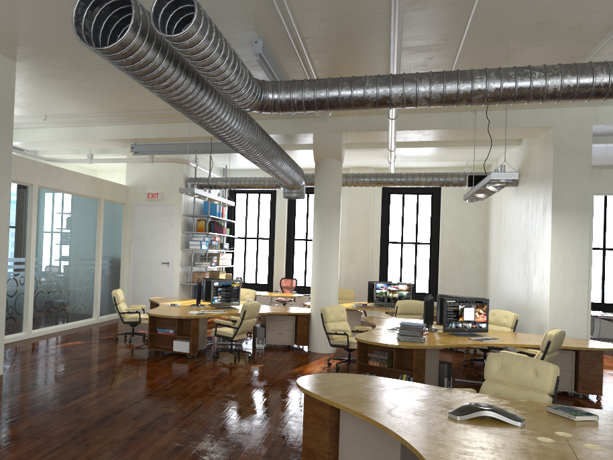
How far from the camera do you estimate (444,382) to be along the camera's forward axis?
889 centimetres

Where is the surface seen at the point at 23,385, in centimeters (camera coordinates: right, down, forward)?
(-362, 203, 714)

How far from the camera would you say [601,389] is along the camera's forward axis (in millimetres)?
9209

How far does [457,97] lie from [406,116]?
17.0 ft

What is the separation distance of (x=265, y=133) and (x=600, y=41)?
13.8 ft

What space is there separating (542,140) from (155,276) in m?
9.11

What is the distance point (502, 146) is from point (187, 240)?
301 inches

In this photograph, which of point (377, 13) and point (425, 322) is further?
point (425, 322)

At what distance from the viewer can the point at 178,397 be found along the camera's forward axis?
730 centimetres

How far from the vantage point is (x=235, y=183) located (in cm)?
1521

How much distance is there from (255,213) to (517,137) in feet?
45.9

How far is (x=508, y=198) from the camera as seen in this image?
14.9 metres

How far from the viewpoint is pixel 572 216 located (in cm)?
1093

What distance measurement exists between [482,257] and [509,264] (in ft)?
11.2

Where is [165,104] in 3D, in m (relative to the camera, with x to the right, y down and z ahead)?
(-2.48, -2.24, 10.37)

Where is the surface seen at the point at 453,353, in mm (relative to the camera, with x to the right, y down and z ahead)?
(2849, 2466, 12744)

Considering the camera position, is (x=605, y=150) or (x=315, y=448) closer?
(x=315, y=448)

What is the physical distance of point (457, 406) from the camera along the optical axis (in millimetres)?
4904

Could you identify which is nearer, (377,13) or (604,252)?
(377,13)

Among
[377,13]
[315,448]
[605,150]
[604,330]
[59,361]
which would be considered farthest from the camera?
[604,330]

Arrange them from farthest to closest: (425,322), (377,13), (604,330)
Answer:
1. (604,330)
2. (425,322)
3. (377,13)

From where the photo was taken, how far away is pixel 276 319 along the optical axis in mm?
11800

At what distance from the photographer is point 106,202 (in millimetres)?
14228
